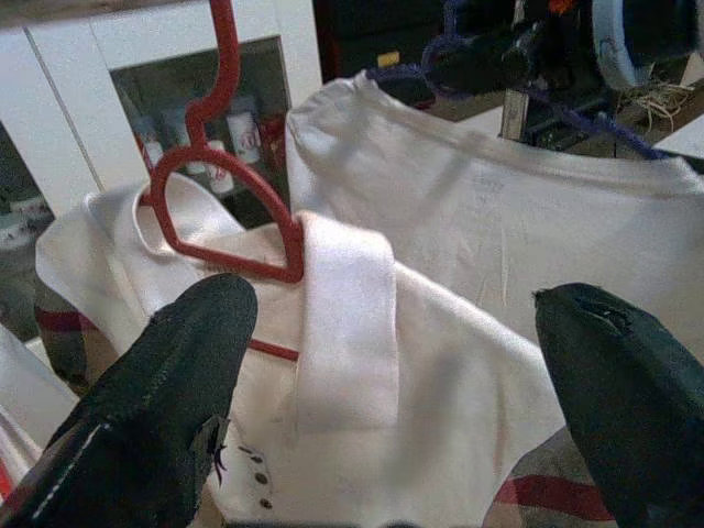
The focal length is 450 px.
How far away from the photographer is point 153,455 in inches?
2.48

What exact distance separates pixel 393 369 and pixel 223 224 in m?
0.113

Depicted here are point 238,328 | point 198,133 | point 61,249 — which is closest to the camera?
point 238,328

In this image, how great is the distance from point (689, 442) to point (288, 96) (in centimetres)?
71.5

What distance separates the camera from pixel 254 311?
10.4cm

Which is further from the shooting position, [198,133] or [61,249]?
[61,249]

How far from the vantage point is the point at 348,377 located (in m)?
0.184

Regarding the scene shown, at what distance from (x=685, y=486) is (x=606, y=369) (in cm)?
1.8

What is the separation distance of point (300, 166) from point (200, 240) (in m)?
0.206

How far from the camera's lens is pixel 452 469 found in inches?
7.78

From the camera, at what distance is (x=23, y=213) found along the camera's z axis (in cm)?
57.4

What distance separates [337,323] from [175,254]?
9.4cm

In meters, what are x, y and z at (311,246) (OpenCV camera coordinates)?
(-0.017, -0.007, 0.178)

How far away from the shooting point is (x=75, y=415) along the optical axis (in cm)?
5.9

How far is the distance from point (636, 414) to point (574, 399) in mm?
17

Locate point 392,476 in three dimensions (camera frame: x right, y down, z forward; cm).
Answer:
(1.8, 10.2, 21.3)

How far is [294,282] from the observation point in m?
0.191

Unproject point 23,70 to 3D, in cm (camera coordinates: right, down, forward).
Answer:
(-34.8, -20.3, 46.8)

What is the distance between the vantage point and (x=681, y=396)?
0.062m

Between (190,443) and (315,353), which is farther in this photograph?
(315,353)

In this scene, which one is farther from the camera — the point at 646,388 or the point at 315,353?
the point at 315,353

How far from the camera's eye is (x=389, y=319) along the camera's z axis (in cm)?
17.4

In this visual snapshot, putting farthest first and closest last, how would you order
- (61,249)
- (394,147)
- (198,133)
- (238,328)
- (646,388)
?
(394,147)
(61,249)
(198,133)
(238,328)
(646,388)
